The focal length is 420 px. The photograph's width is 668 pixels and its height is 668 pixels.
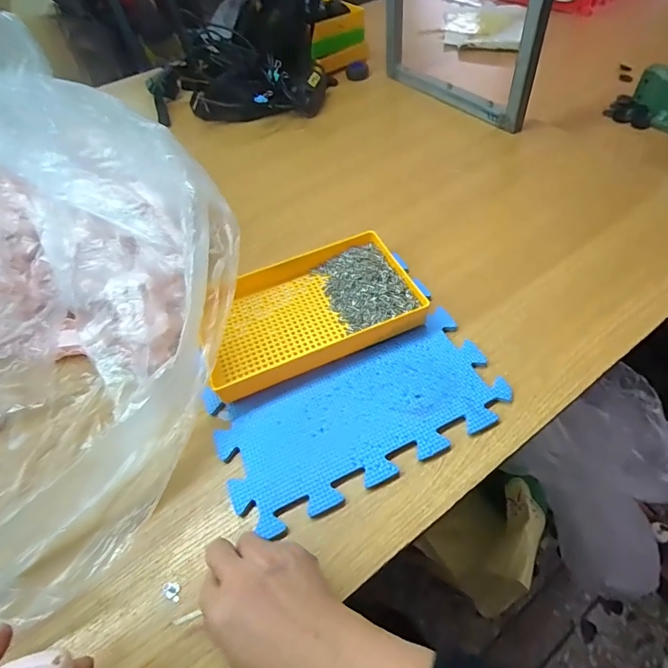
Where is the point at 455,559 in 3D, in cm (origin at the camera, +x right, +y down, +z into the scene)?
(19.7, 36.2, 67.1)

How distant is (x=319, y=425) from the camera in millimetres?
420

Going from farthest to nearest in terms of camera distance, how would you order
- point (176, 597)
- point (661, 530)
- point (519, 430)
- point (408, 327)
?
1. point (661, 530)
2. point (408, 327)
3. point (519, 430)
4. point (176, 597)

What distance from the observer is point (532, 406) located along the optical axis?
16.17 inches

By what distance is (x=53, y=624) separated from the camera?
337 millimetres

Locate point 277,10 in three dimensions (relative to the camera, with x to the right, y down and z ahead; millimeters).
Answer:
(-121, -706, 905)

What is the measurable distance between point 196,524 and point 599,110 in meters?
0.990

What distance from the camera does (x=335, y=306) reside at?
49.7 cm

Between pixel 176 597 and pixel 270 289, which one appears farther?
pixel 270 289

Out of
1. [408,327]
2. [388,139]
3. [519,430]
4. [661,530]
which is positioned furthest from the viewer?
[661,530]

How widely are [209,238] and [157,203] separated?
0.149m

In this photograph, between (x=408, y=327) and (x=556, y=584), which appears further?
(x=556, y=584)

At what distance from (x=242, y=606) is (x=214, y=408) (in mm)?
206

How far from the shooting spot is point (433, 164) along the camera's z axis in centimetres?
71.8

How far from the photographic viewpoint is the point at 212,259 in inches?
17.46

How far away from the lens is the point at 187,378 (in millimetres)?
405

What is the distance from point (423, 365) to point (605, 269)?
0.950ft

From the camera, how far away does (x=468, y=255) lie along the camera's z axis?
1.876 feet

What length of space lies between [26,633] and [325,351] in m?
0.323

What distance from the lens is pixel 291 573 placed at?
288 mm

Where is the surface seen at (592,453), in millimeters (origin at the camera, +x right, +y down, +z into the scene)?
(457, 211, 722)

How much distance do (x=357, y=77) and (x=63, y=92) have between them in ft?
2.008

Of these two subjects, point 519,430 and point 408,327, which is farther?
point 408,327
